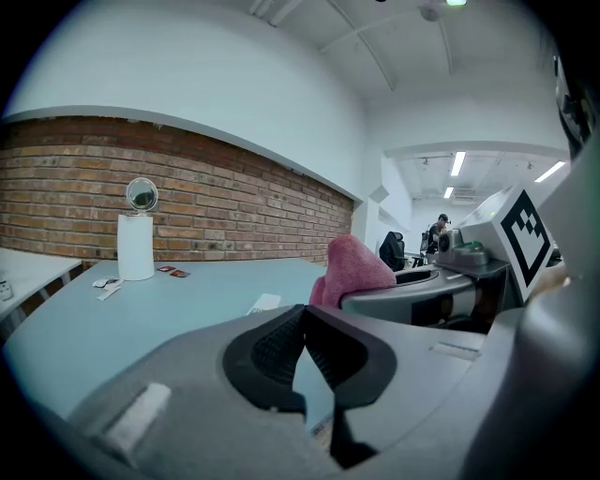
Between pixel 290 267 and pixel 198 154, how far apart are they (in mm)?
796

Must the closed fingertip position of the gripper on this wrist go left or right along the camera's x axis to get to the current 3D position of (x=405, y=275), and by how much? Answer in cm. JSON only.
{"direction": "right", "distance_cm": 10.5}

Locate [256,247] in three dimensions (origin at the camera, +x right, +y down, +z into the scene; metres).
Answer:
(-0.293, 0.069, 0.866)

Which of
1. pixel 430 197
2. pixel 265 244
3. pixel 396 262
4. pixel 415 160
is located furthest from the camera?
pixel 430 197

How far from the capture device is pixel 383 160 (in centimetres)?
149.9

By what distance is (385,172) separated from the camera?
154.4 centimetres

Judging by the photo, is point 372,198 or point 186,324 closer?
point 186,324

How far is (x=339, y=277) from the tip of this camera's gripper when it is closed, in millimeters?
31

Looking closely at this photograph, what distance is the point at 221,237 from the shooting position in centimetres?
71.4

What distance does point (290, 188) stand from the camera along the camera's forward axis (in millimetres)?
1011

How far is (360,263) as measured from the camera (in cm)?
11.9

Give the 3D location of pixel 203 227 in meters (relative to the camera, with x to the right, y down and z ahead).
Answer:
(-0.512, -0.046, 0.645)

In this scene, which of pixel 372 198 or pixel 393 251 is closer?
pixel 372 198

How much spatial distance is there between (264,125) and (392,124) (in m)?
1.73

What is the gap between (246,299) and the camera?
1.256 feet

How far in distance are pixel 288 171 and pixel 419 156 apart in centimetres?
334.9

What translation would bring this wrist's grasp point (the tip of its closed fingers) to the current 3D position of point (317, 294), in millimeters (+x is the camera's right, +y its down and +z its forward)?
(6, 3, 20)

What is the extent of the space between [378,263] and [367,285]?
2.4 cm

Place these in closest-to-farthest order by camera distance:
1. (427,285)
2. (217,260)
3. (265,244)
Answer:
(427,285), (217,260), (265,244)

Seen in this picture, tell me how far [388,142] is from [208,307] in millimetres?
2169

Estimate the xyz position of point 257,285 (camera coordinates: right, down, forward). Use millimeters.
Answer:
(-169, 184, 497)

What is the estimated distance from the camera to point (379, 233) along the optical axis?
7.966 ft

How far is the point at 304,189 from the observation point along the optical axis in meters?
1.11

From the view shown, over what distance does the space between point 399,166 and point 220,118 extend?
4012mm

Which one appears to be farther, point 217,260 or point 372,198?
point 372,198

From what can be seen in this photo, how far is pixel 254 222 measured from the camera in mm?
846

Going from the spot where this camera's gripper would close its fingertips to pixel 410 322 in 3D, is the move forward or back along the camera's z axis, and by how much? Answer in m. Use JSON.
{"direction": "back", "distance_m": 0.034}
